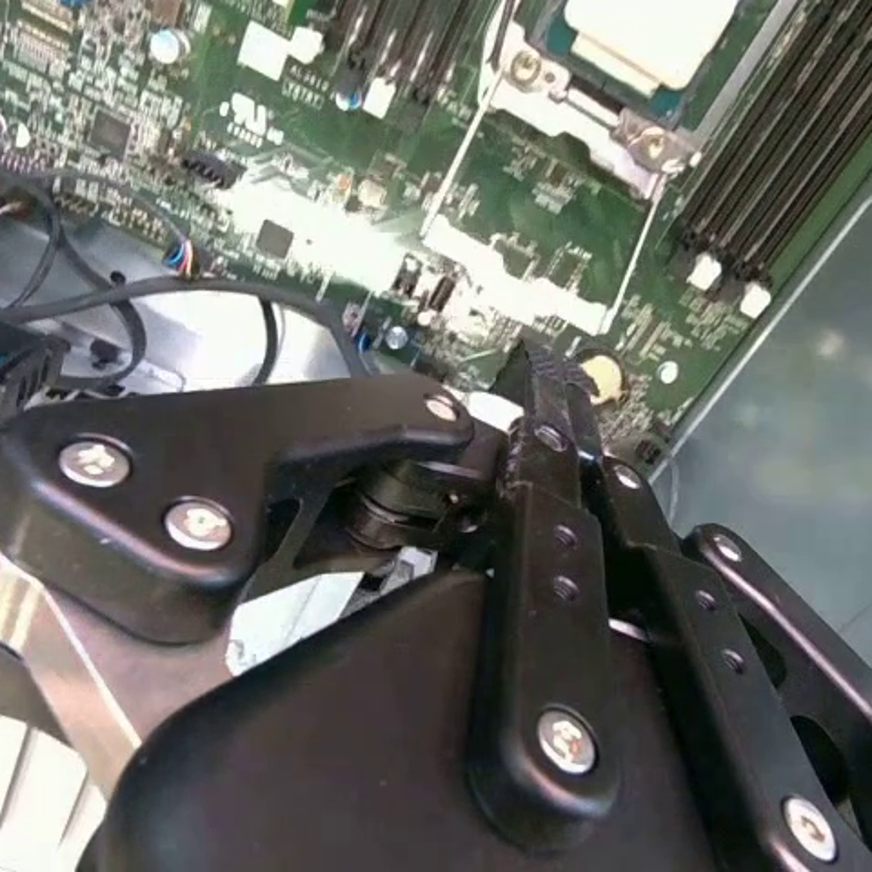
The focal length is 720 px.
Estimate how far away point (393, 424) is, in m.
0.105
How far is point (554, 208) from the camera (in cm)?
23.9
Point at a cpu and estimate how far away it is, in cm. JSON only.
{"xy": [651, 33], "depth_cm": 20.5}
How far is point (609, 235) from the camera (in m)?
0.243
